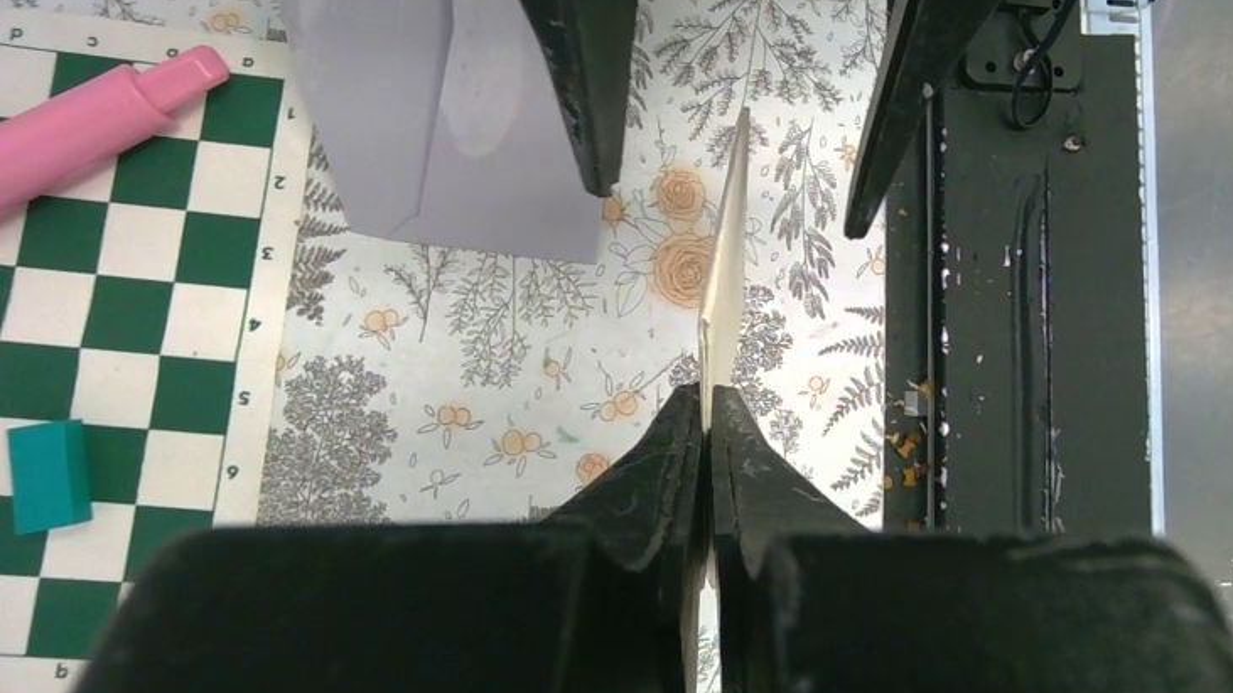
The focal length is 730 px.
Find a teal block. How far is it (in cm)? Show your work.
Location: (46, 467)
Endpoints: (43, 424), (54, 527)
Size in the image = √((54 − 43)² + (527 − 424)²) = 104 px
Real size ≈ 4.8 cm
Distance = focal length × real size / size in the image = 730 × 4.8 / 104 = 33.7 cm
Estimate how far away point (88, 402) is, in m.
0.355
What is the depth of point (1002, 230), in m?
0.407
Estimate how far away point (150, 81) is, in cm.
34.4
